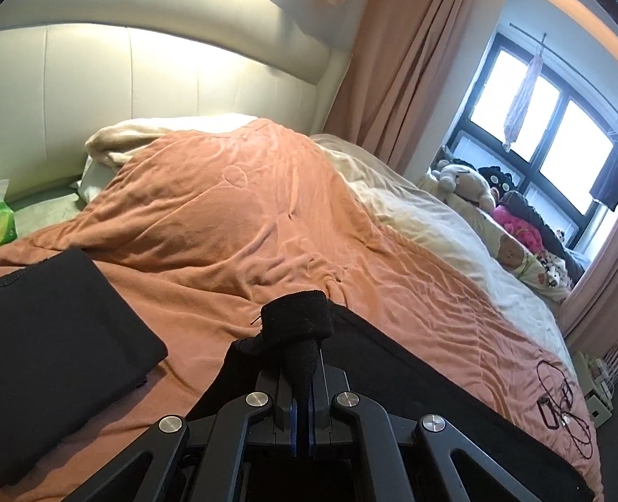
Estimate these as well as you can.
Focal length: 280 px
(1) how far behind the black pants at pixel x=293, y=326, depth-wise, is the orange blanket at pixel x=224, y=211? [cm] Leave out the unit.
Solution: 33.5
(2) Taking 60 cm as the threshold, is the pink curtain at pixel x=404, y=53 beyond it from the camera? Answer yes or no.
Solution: Yes
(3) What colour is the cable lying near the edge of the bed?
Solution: The cable is black.
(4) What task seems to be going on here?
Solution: The gripper seems to be handling a piece of clothing on the bed, probably to fold it.
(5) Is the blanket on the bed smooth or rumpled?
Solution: The blanket is rumpled.
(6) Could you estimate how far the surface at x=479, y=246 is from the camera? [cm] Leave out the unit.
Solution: 104.2
